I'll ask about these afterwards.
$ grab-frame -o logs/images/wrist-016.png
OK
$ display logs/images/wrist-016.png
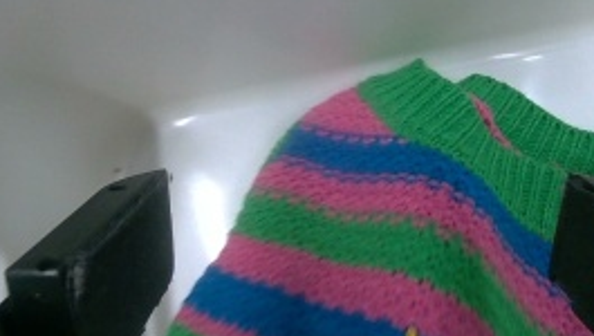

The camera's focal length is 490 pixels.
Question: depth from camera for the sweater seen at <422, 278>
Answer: About 12.5 centimetres

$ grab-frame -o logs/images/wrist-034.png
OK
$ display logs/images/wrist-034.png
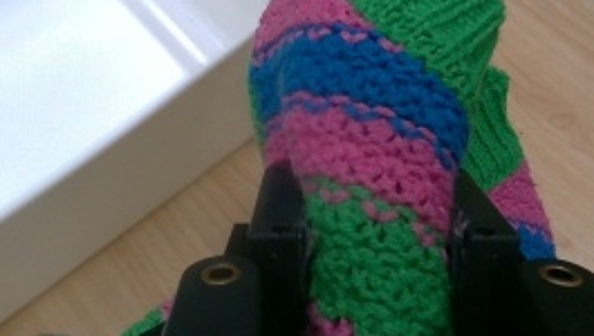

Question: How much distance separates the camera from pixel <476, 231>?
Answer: About 7.5 centimetres

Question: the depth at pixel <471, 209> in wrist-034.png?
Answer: About 8.1 centimetres

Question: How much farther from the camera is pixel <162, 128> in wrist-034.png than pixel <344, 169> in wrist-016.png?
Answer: 4.4 centimetres

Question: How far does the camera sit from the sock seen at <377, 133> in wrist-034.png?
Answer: About 8.4 centimetres

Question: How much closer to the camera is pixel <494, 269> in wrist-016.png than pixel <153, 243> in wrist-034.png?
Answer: 11.2 centimetres

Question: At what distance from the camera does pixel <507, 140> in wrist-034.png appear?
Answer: About 12.5 centimetres

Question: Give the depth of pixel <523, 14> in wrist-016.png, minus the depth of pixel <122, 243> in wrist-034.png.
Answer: -7.7 centimetres

